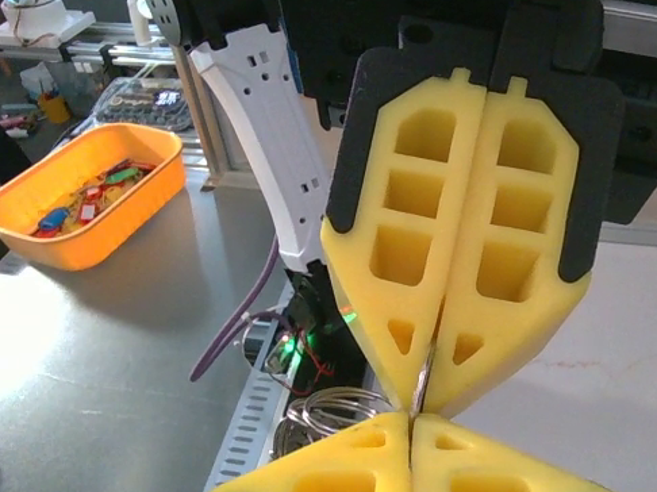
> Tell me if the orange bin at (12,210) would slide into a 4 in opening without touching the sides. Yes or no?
no
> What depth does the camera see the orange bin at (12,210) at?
~26 in
